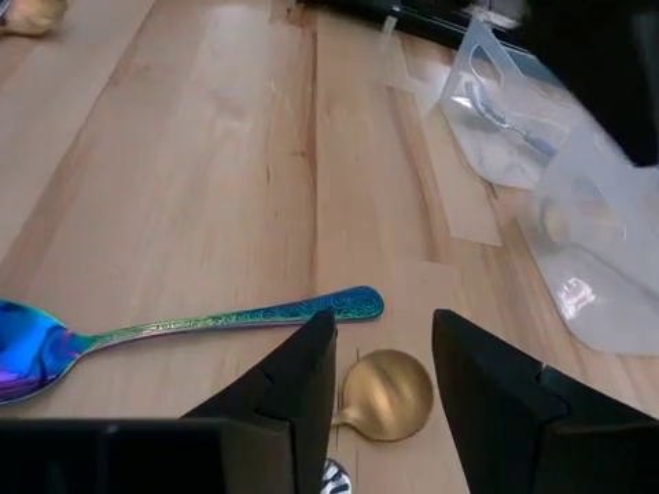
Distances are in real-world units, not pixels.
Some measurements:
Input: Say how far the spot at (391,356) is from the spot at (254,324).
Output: 6.5 cm
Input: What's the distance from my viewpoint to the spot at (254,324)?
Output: 21.0 cm
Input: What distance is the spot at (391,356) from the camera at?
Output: 20.2 cm
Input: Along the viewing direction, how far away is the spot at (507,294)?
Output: 27.8 cm
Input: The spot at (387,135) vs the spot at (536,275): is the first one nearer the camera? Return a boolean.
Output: False
